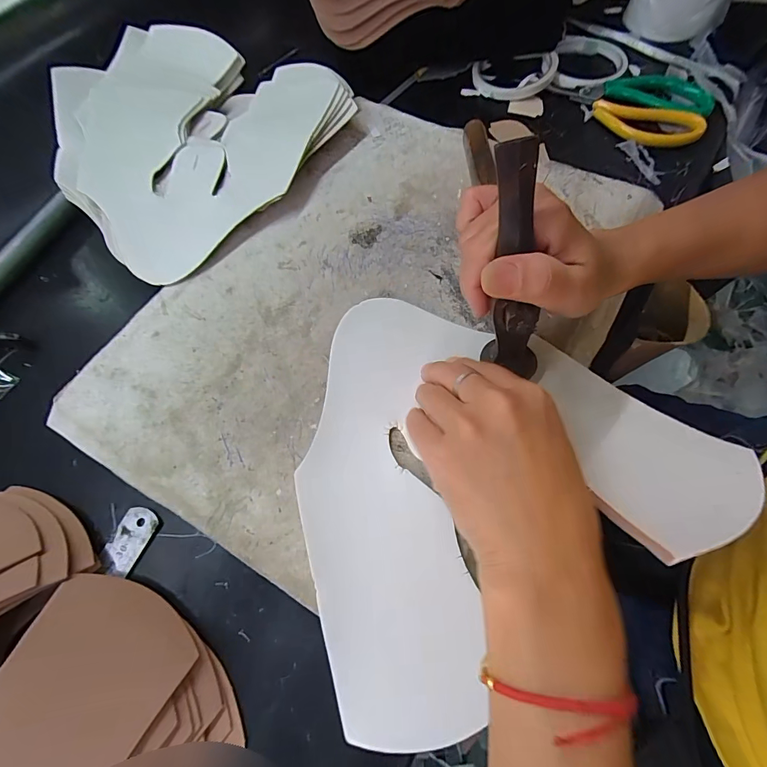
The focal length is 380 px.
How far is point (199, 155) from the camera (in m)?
0.35
